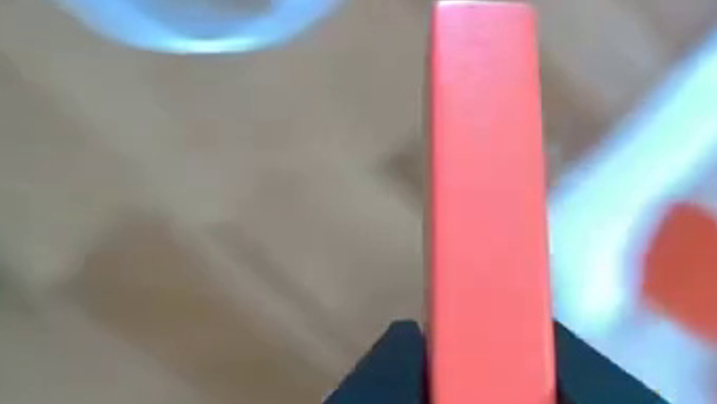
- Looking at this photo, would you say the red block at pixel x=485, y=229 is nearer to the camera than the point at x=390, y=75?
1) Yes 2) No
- 1
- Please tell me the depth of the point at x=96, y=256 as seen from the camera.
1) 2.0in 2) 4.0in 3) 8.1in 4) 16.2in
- 3
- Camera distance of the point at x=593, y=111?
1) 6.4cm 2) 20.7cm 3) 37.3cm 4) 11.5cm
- 2
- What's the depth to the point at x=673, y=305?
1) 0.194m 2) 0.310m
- 1
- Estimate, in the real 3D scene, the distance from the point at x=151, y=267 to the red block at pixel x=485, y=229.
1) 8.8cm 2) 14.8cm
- 2
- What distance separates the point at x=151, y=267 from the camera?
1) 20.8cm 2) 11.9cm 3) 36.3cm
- 1
